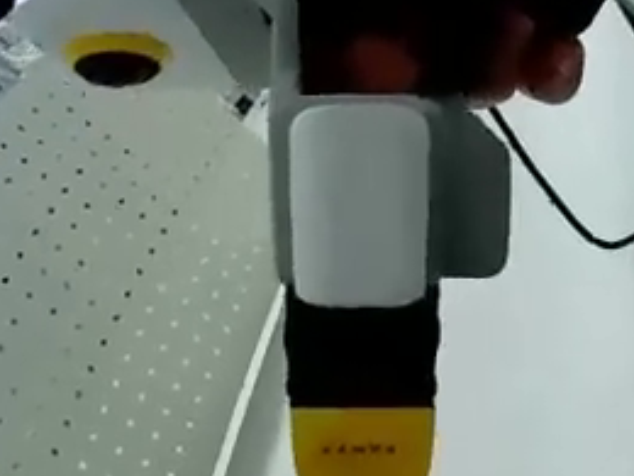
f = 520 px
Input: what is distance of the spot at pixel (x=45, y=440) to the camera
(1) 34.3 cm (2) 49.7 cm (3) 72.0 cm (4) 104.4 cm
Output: 1
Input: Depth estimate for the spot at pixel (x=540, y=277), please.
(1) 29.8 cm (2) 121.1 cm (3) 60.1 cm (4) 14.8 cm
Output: 1
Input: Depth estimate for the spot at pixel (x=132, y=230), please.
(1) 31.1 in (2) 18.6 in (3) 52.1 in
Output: 2
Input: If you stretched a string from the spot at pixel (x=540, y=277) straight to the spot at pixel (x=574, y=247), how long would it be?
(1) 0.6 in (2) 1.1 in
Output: 2
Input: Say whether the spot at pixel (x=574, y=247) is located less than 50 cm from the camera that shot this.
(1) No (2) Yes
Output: 2
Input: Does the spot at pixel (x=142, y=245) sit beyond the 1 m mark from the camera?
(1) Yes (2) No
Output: 2
